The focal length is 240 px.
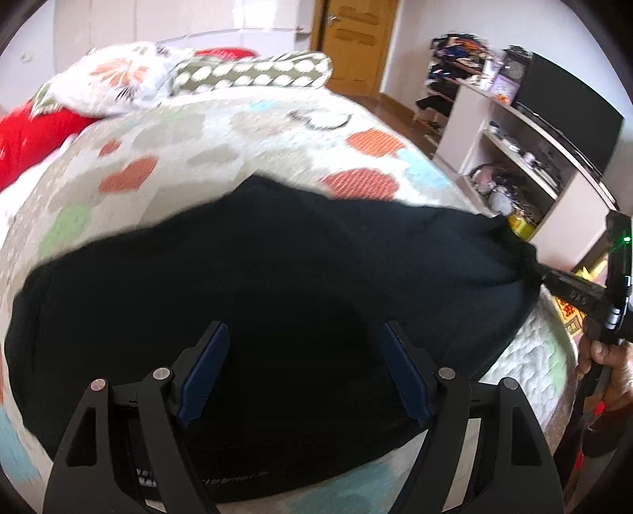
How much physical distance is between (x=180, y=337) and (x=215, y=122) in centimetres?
35.1

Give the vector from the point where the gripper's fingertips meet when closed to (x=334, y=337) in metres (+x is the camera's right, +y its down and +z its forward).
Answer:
(0.017, 0.010, 0.004)

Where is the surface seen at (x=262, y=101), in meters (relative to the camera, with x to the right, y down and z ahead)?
(-0.087, -0.323, 0.419)

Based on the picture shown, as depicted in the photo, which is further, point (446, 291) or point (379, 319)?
point (446, 291)

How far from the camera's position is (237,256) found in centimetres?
16.0

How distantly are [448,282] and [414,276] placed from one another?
0.033 m

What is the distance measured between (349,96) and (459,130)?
1.713 meters

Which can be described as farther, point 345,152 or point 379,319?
point 345,152

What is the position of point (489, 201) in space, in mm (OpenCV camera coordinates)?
(1042, -323, 1061)

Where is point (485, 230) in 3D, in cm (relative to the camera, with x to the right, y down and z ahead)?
(20.6, -3.2, 22.2)

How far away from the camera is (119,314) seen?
0.388 feet

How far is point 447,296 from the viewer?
0.161 m

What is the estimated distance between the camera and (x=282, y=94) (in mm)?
470

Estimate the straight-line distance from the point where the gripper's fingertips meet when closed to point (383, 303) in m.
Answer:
0.057

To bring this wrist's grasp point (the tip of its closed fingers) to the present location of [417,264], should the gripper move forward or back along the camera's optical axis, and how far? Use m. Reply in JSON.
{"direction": "forward", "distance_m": 0.048}

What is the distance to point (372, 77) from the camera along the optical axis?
229.3 cm

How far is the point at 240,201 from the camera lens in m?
0.190

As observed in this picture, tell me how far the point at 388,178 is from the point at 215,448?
0.990ft

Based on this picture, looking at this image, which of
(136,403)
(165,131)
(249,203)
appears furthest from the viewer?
(165,131)

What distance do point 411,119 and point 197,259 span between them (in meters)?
2.662

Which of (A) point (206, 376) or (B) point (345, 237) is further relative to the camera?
(B) point (345, 237)

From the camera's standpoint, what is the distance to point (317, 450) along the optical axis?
98 millimetres

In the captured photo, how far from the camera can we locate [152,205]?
0.213 m

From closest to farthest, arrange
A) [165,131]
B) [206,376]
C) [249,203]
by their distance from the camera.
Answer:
[206,376], [249,203], [165,131]

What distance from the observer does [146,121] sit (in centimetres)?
34.1

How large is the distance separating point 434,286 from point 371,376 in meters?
0.087

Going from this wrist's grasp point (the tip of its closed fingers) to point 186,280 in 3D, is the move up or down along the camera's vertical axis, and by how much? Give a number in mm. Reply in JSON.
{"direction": "up", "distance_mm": 21}
